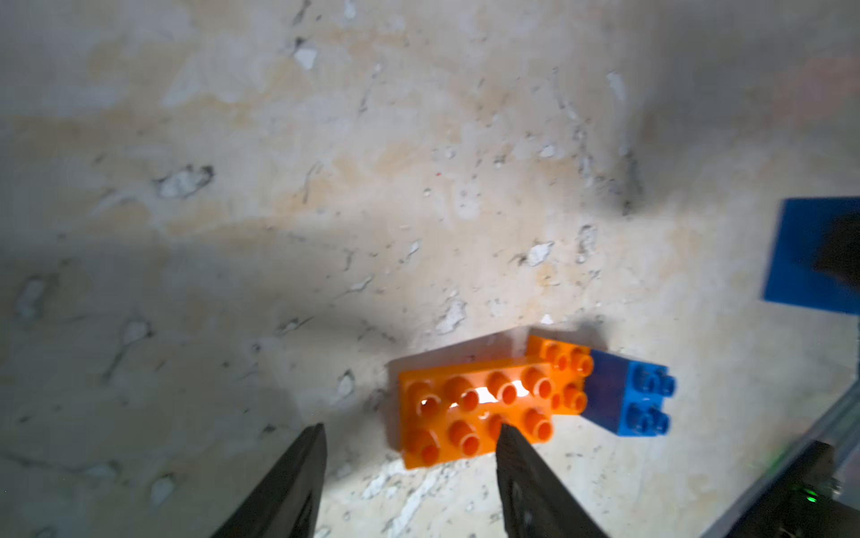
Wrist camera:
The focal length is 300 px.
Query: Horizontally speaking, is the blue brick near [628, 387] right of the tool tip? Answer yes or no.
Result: yes
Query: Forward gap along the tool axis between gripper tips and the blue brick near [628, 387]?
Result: It's 0.027m.
